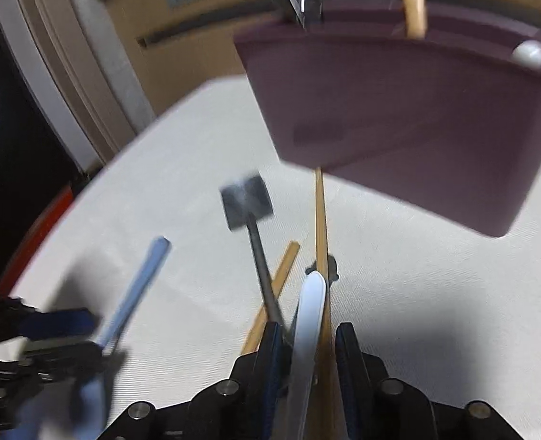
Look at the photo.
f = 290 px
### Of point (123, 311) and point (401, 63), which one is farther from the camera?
It's point (123, 311).

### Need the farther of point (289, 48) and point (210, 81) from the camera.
Point (210, 81).

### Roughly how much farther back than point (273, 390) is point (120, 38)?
Point (120, 38) is 0.388 m farther back.

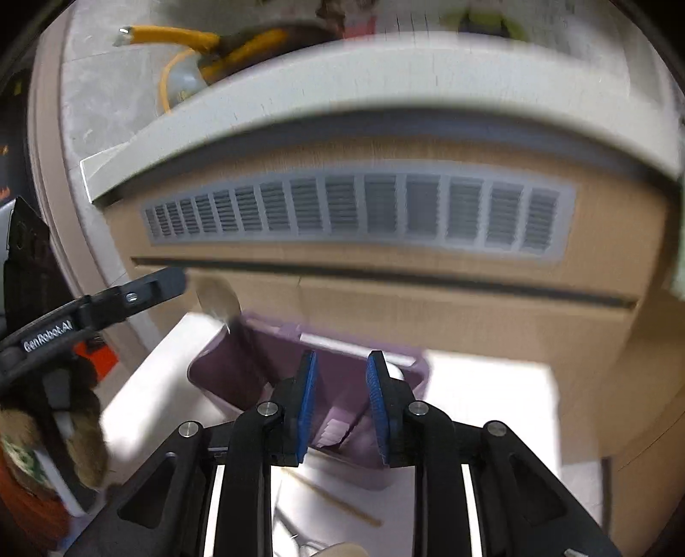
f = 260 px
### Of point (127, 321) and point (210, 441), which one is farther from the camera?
It's point (127, 321).

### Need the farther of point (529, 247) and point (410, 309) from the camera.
Point (410, 309).

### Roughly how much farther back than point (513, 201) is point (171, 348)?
Point (171, 348) is 0.182 m farther back.

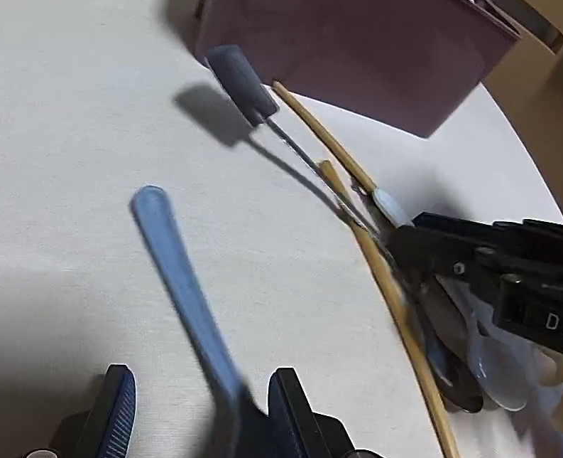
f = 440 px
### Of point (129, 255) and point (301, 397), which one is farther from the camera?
It's point (129, 255).

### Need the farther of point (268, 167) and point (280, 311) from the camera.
Point (268, 167).

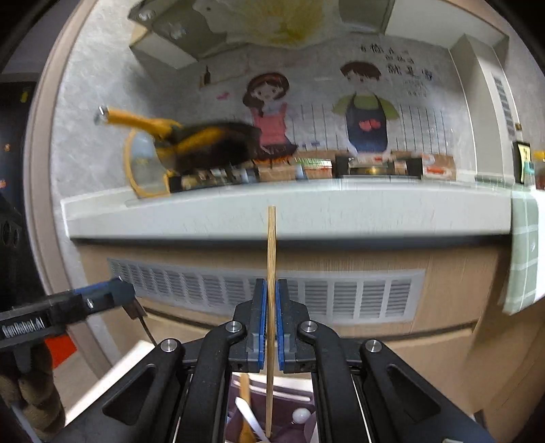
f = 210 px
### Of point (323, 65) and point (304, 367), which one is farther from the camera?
It's point (323, 65).

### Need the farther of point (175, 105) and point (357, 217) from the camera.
Point (175, 105).

